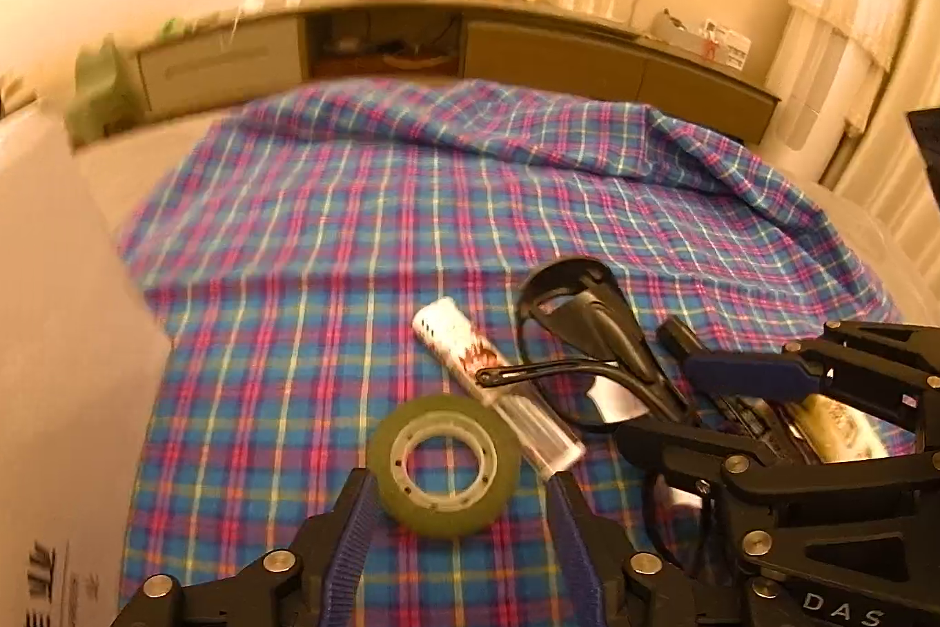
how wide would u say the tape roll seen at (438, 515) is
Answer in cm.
4.9

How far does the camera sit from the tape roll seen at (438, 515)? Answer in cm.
12.2

